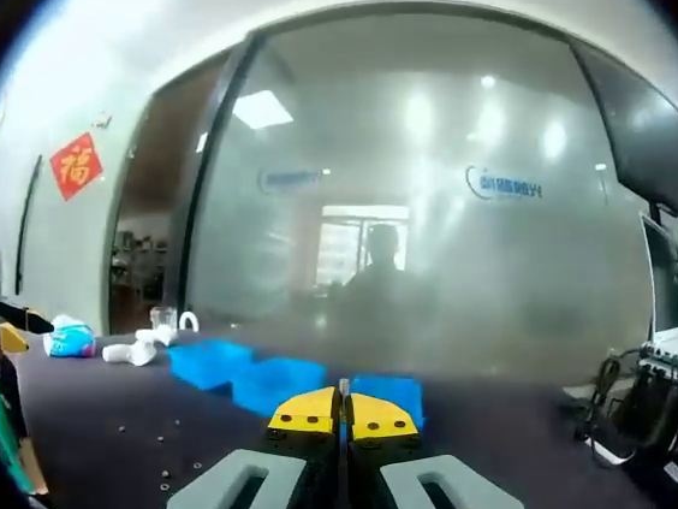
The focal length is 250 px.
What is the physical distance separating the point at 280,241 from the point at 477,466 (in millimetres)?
726

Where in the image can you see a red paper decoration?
(76, 165)

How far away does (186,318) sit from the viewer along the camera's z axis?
0.788m

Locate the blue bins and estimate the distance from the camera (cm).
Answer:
[267, 378], 44.6 cm

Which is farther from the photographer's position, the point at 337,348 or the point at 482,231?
the point at 337,348

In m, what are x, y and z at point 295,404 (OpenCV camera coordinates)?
(-0.018, 0.058, 0.086)

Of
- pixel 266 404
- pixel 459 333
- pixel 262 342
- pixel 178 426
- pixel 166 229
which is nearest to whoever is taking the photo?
pixel 178 426

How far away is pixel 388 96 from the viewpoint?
71.1 centimetres

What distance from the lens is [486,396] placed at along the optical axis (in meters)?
0.421

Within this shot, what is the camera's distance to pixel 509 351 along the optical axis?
53.5cm

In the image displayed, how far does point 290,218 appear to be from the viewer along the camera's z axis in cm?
75.8

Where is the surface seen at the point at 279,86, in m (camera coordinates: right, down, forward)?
(-0.247, -0.688, 0.854)

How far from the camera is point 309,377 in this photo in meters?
0.459

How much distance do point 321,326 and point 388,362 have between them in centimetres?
21.1

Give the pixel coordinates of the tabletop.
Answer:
[108, 438]

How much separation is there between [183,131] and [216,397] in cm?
135.6

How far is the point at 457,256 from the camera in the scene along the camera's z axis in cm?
60.8

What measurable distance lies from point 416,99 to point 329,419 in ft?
2.833

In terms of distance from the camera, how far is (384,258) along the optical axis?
663mm

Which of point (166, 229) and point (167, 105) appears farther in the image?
point (167, 105)
